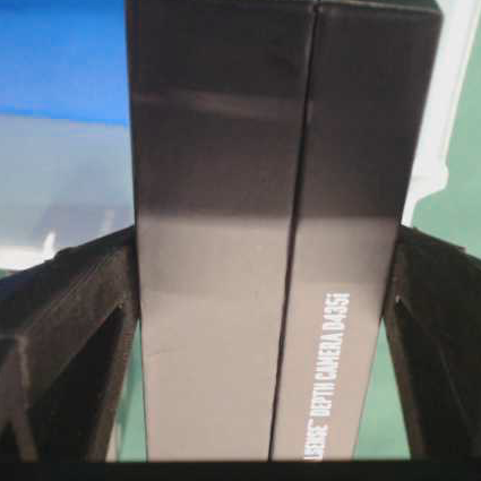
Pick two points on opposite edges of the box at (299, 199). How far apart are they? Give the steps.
Real size: about 4.7 cm
Opposite edges: (135, 199), (404, 199)
Size in pixels = 404 - 135 = 269 px
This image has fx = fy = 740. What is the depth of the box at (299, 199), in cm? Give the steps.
Depth = focal length * real size / size in pixels = 740 * 4.7 / 269 = 12.9 cm
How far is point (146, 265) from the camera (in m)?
0.135
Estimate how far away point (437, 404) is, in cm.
12.2
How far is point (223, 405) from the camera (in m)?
0.164
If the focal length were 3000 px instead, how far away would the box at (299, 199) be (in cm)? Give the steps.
Depth = focal length * real size / size in pixels = 3000 * 4.7 / 269 = 52.4 cm
